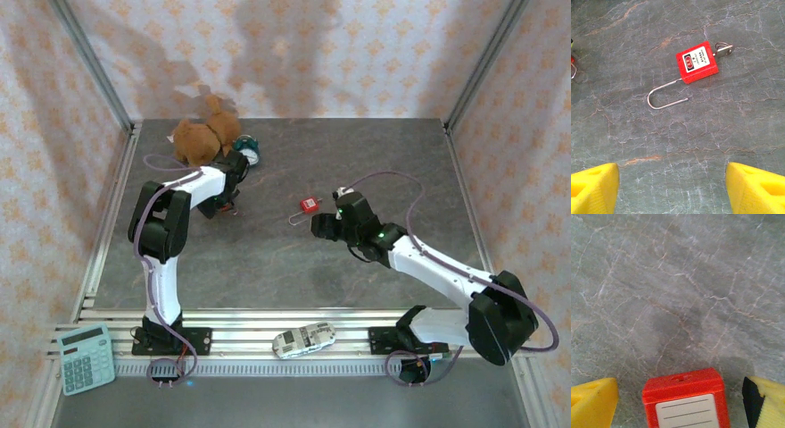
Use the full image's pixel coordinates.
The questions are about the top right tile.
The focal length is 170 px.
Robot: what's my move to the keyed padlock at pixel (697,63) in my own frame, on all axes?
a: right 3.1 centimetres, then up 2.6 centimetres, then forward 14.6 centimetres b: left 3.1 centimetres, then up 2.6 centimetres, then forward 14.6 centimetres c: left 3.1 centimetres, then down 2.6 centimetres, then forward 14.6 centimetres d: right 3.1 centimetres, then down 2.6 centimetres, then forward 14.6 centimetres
a
